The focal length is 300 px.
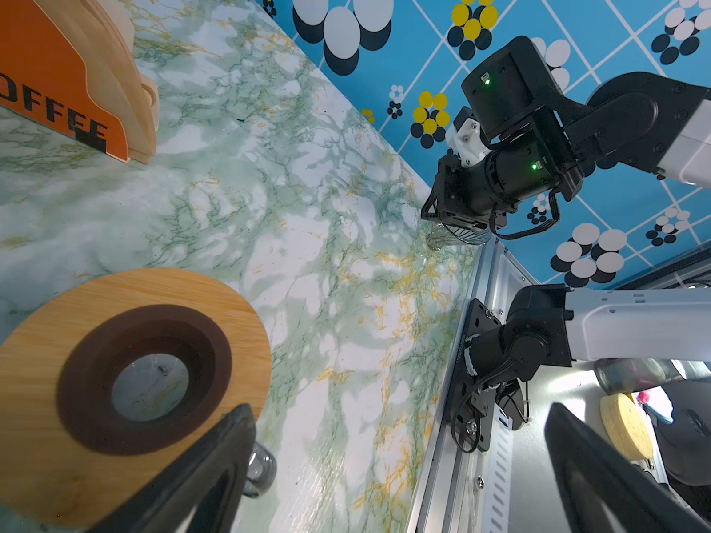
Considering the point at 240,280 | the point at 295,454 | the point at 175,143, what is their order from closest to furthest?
the point at 295,454, the point at 240,280, the point at 175,143

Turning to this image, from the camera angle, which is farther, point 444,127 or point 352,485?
point 444,127

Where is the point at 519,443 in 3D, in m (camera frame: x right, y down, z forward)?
(0.224, 0.224, 0.391)

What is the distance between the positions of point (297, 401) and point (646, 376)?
66.2cm

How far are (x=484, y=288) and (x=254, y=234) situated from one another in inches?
15.41

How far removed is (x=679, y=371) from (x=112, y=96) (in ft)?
2.85

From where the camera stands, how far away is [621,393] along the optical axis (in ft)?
1.74

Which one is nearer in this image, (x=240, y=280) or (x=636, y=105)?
(x=636, y=105)

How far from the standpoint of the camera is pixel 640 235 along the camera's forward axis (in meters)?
0.49

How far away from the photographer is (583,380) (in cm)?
54.9

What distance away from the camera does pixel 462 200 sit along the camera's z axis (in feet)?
1.08

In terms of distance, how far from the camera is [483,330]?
1.459 feet

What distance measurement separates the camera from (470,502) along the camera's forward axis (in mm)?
318

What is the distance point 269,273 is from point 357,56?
46.6 centimetres

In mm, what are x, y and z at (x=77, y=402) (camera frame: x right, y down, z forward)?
(-105, 48, 137)

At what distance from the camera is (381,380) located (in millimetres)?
332

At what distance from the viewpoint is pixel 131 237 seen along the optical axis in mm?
274

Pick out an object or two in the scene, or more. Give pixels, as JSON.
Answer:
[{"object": "orange holder", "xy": [31, 73]}, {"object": "wooden disc", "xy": [22, 383]}]
